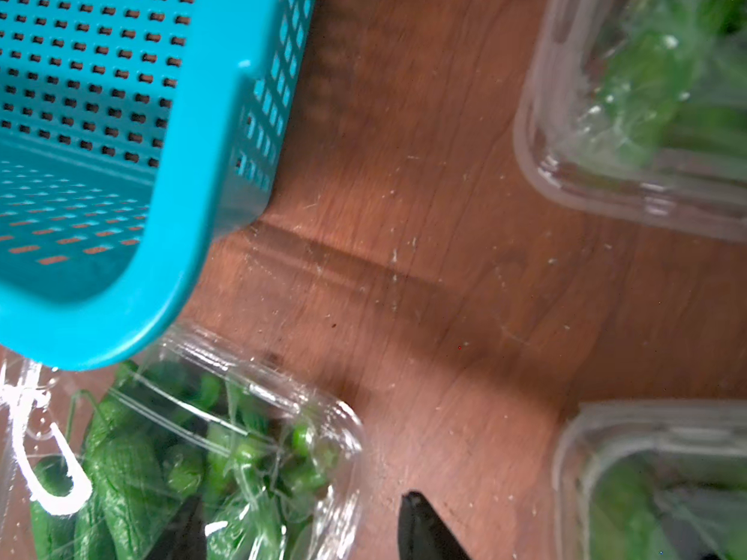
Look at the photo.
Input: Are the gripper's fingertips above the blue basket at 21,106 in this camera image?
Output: no
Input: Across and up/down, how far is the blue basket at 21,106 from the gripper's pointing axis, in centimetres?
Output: left 16 centimetres, up 7 centimetres
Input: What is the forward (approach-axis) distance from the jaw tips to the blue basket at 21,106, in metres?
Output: 0.17 metres
